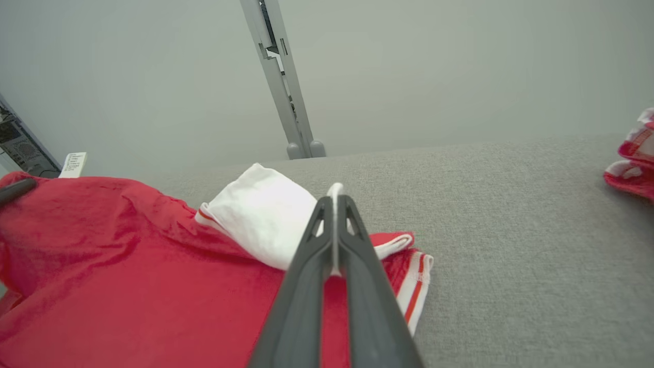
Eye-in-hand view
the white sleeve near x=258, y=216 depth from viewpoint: 15.2 cm.
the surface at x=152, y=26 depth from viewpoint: 60.0 cm.
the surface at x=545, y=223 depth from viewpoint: 19.9 cm.
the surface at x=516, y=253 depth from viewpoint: 18.3 cm.
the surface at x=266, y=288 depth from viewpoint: 19.9 cm.
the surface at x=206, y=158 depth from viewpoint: 82.0 cm.
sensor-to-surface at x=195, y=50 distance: 62.0 cm.
